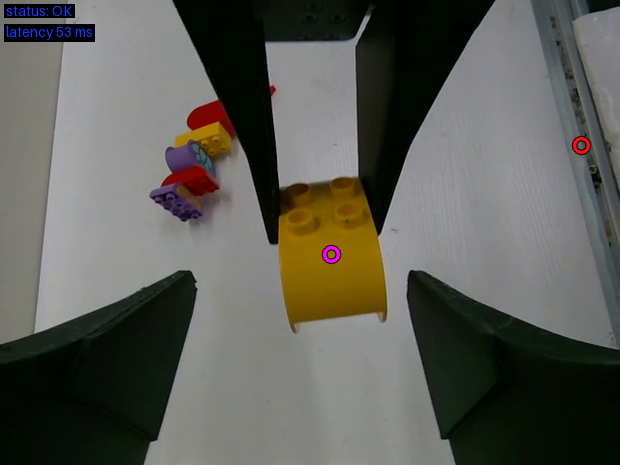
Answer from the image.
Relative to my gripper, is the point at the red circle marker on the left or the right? Right.
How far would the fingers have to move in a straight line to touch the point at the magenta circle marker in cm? 3.5cm.
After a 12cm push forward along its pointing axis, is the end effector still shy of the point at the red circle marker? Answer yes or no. Yes.
